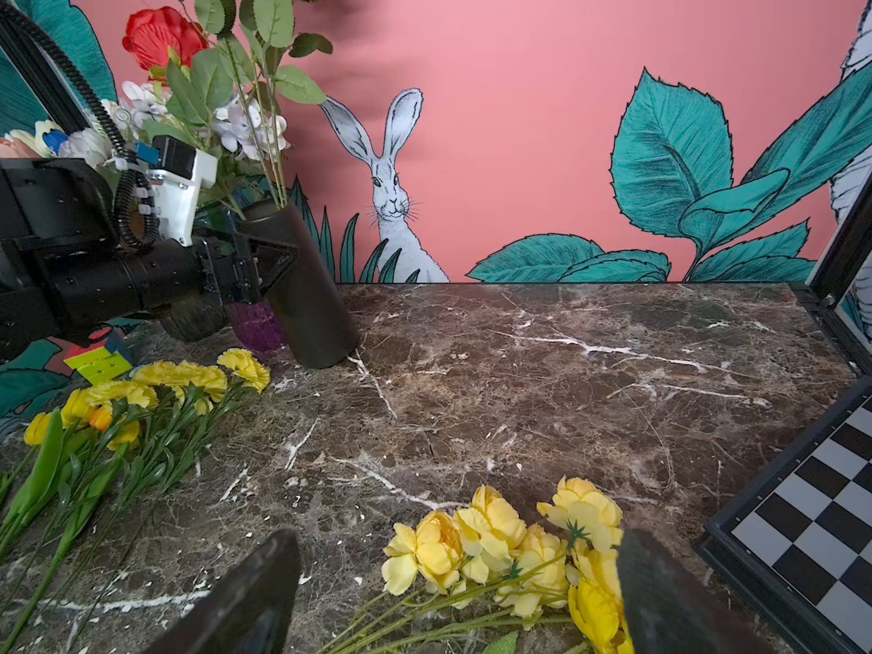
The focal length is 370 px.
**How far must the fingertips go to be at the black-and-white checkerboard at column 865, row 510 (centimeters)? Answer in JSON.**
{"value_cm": 38}

